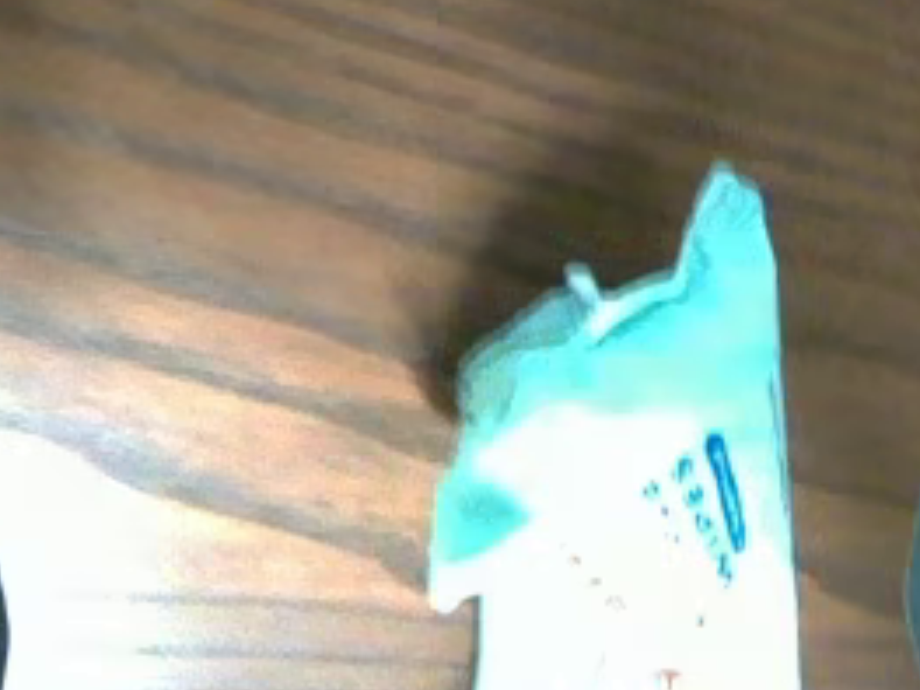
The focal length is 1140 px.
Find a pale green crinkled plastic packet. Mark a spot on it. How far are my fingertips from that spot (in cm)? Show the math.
Where the fingertips would meet: pixel (424, 602), depth ≈ 9.5 cm
Pale green crinkled plastic packet: pixel (613, 537), depth ≈ 15.1 cm
Ahead = object depth - fingertip depth = 15.1 - 9.5 = 5.6 cm
Right of the fingertips ≈ 2.5 cm
Down from the fingertips ≈ 1.2 cm
Total distance = √(ahead² + right² + down²) = √(5.6² + 2.5² + 1.2²) = 6.2 cm
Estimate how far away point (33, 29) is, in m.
0.153
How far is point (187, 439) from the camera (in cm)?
16.5
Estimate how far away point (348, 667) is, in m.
0.178
